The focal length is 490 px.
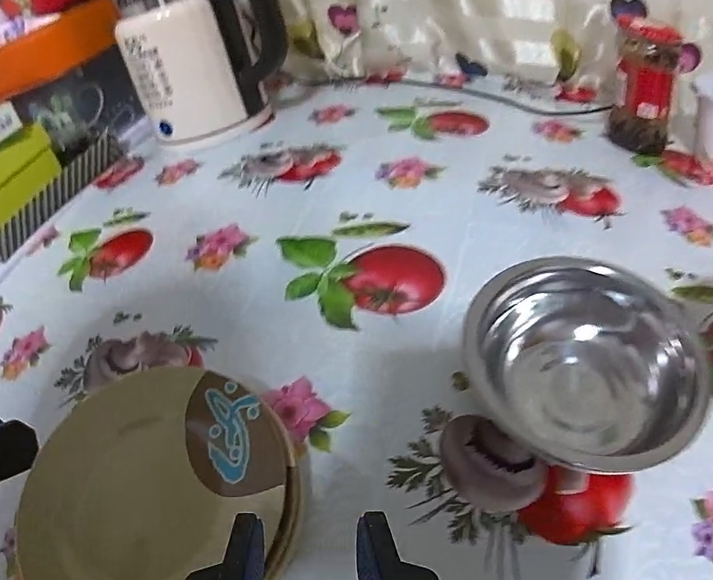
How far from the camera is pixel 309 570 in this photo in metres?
0.19

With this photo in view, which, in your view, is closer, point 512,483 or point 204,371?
point 512,483

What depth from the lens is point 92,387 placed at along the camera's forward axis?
0.938 ft

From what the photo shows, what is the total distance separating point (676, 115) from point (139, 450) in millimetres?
660

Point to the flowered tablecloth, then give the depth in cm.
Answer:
(464, 192), 38.1 cm

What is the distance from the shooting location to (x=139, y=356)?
0.30 meters

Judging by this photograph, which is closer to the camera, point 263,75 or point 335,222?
point 335,222

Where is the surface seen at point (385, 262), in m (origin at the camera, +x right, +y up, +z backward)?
(0.020, 0.019, -0.329)

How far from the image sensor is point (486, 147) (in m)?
0.44

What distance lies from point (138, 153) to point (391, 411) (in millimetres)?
487

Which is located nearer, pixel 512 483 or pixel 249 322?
pixel 512 483

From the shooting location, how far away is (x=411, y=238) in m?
0.34

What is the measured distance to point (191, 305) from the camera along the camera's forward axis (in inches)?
12.85

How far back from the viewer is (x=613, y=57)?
0.47 meters

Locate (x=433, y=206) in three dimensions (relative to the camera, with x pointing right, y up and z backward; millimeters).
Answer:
(59, 65, -370)

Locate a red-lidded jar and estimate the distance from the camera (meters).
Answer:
(645, 82), 0.367 meters

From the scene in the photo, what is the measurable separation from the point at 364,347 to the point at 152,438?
4.99 inches

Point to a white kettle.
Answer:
(192, 74)

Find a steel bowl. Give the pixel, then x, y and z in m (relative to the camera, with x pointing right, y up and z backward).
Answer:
(582, 369), at (0.125, -0.038, -0.247)

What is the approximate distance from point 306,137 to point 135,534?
410 mm

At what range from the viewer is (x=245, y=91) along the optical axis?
511 millimetres
